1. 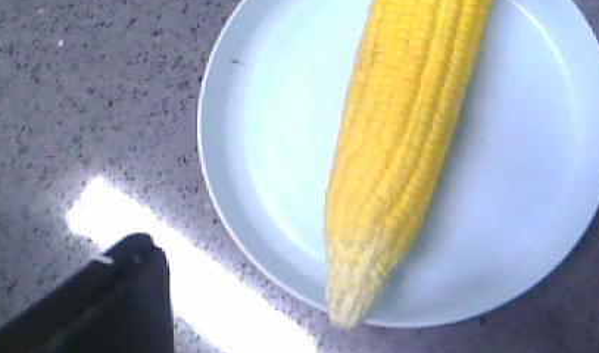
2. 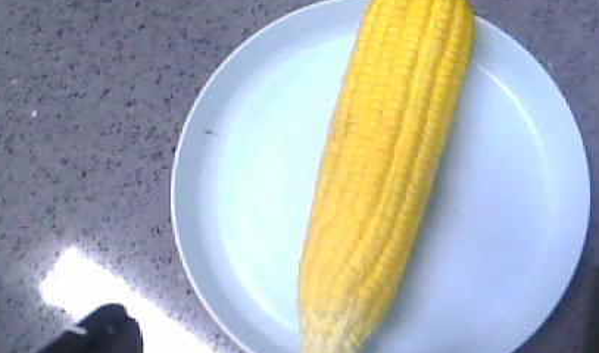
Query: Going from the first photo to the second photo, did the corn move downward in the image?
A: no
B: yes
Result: B
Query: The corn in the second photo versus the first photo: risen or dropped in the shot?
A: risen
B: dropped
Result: B
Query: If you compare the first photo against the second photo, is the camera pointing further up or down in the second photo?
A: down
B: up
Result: B
